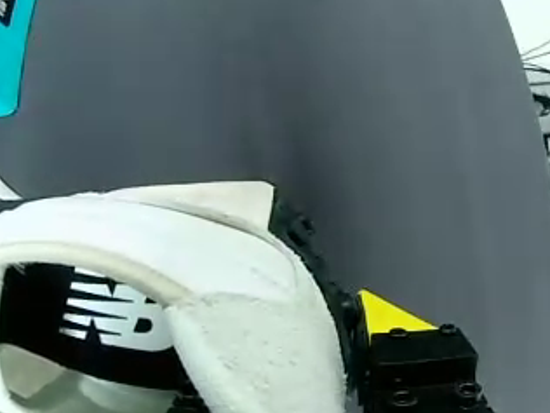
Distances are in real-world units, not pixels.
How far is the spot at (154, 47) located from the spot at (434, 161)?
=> 13.9 in or so.
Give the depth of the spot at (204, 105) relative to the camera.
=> Approximately 15.1 in.
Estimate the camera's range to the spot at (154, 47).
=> Approximately 15.1 in.
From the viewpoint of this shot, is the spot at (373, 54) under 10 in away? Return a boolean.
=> False
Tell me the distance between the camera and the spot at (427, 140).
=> Estimated at 15.4 in.
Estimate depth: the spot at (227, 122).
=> The camera is 15.1 in from the spot at (227, 122).
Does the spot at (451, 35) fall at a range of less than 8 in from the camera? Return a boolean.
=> False
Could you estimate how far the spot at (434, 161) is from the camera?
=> Depth: 15.4 in.
